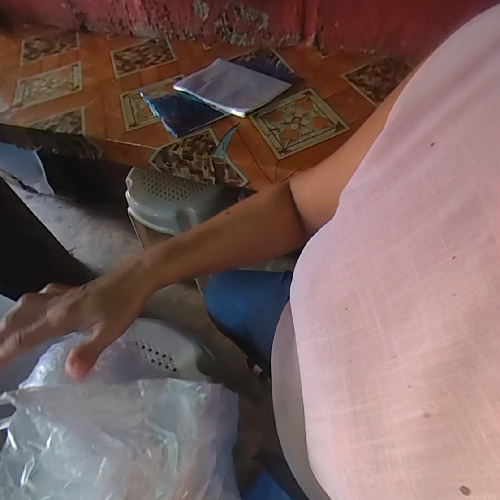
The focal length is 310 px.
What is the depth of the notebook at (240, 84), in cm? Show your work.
Opposite edges: (174, 88), (291, 84)
True size ~ 23.8 cm
Apparent size = sqrt((291 - 174)**2 + (88 - 84)**2) = 117 px
Depth = focal length * true size / apparent size = 310 * 23.8 / 117 = 63.1 cm
